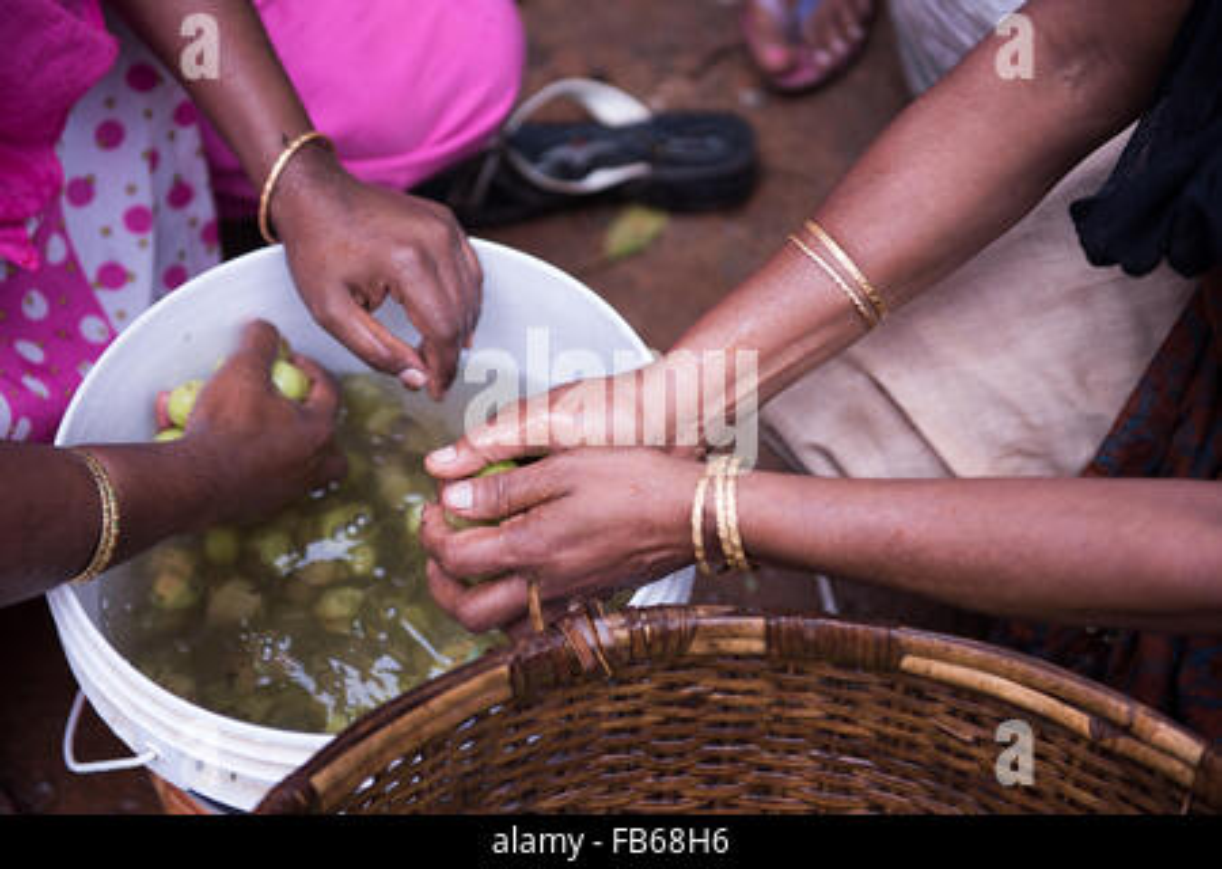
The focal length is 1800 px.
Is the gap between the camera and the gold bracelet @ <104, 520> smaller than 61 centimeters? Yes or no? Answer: No
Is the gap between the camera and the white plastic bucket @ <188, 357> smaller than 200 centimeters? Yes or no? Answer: Yes
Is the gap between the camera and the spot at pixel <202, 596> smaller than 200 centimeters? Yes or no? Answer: Yes
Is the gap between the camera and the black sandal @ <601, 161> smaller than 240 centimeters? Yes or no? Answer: Yes
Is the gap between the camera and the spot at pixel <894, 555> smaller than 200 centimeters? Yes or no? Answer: Yes
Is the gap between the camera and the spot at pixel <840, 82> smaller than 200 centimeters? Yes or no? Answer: Yes
